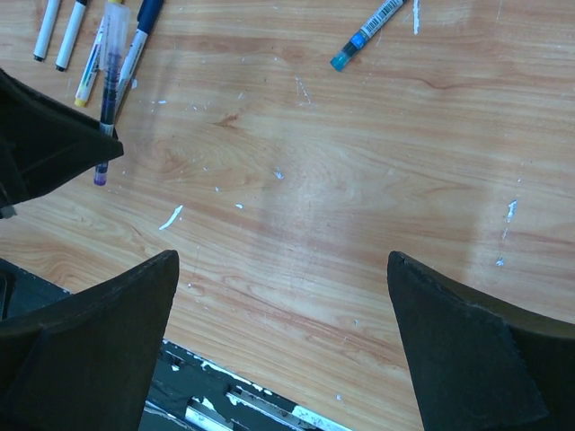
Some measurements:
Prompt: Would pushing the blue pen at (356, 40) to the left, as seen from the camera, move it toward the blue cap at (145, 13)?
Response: yes

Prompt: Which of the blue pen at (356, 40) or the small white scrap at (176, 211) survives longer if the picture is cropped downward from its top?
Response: the small white scrap

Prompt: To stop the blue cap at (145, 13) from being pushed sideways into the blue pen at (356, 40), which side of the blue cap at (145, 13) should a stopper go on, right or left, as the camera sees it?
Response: right

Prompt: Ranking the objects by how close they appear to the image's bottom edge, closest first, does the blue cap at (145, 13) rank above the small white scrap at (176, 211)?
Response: no

